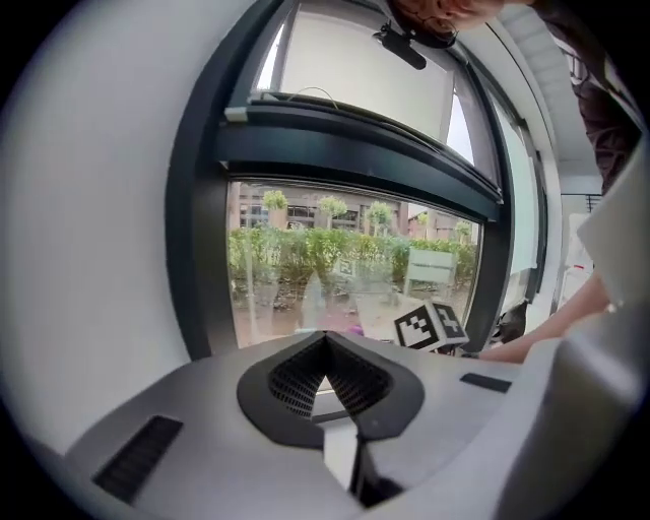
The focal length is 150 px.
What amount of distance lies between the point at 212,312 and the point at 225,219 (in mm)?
156

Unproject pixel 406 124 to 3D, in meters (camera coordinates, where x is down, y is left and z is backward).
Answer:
(-0.258, -0.158, -0.220)

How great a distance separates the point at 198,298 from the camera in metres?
0.16

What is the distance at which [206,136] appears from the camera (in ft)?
0.43

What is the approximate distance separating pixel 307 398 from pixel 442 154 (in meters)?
0.44

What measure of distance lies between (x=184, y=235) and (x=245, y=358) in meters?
0.16

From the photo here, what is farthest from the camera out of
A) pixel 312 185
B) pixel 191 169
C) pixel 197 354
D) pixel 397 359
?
pixel 312 185

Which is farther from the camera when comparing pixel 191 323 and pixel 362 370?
pixel 191 323

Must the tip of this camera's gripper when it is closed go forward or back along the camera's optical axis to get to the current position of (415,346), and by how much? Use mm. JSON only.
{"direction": "forward", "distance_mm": 47}

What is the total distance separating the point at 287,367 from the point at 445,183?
0.42 m

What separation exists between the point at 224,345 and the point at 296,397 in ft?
0.76

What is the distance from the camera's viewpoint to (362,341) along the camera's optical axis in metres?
0.09

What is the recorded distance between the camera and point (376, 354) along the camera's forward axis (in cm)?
7.2

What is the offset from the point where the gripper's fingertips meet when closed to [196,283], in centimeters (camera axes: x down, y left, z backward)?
(-2.2, 16.3, -4.3)

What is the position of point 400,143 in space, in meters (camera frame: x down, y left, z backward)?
(-0.201, -0.134, -0.217)

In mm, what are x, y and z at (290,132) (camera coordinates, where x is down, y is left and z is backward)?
(-184, 50, -186)

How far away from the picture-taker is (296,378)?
72mm

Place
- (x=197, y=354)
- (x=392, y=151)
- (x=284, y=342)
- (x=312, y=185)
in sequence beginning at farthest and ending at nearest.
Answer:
(x=312, y=185) > (x=392, y=151) > (x=197, y=354) > (x=284, y=342)

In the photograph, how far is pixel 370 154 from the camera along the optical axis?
222 mm

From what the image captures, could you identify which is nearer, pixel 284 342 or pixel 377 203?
pixel 284 342

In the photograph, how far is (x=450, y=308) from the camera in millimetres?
179

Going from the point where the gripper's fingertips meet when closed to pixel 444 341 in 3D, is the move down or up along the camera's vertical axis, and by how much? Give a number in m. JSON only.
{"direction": "down", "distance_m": 0.041}

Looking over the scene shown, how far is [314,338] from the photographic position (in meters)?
0.10

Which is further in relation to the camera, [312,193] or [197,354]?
[312,193]

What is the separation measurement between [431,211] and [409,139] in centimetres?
24.7

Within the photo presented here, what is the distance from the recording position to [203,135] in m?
0.13

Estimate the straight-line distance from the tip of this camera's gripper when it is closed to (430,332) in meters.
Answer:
0.13
